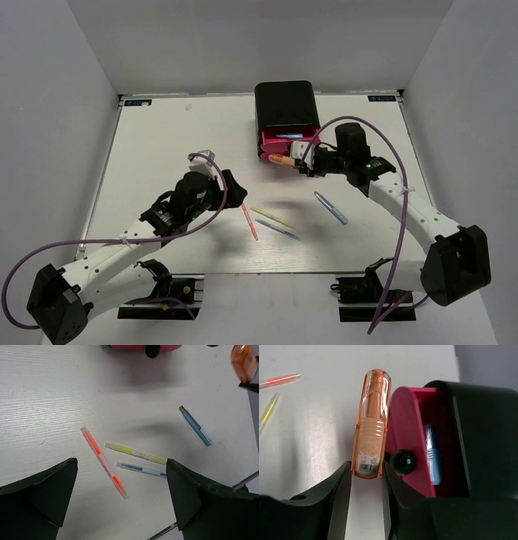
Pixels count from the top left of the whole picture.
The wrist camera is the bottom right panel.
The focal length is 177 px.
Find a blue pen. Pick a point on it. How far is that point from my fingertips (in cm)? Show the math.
Where the fingertips would meet: pixel (366, 465), depth ≈ 14.9 cm
Blue pen: pixel (433, 457), depth ≈ 23.9 cm
Forward = object depth − fingertip depth = 23.9 − 14.9 = 9.0 cm
Right of the fingertips ≈ 8.7 cm
Down from the fingertips ≈ -0.1 cm
Total distance = √(forward² + right² + down²) = √(9.0² + 8.7² + (-0.1)²) = 12.5 cm
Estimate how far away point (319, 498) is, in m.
0.07
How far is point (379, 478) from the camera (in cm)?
36.2
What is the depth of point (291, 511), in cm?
4.4
